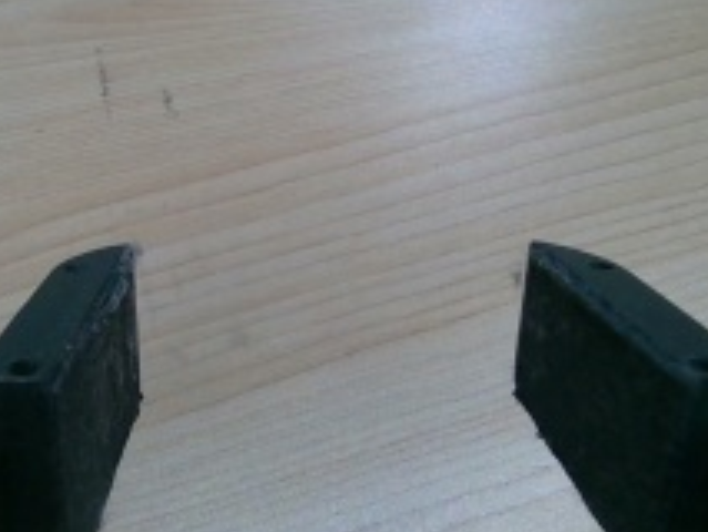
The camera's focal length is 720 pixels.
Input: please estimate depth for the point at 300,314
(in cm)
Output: 19.8 centimetres
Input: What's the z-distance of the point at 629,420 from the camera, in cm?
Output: 8.4 centimetres
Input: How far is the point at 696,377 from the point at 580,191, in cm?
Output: 16.4 centimetres
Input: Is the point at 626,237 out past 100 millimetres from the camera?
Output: yes
